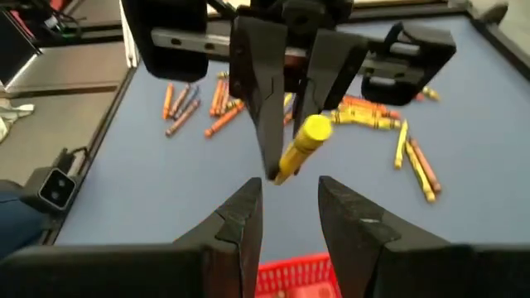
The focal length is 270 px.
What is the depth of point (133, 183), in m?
0.381
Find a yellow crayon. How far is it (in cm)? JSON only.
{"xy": [418, 170], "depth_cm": 35.3}
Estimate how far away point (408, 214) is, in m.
0.324
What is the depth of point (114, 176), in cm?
39.1
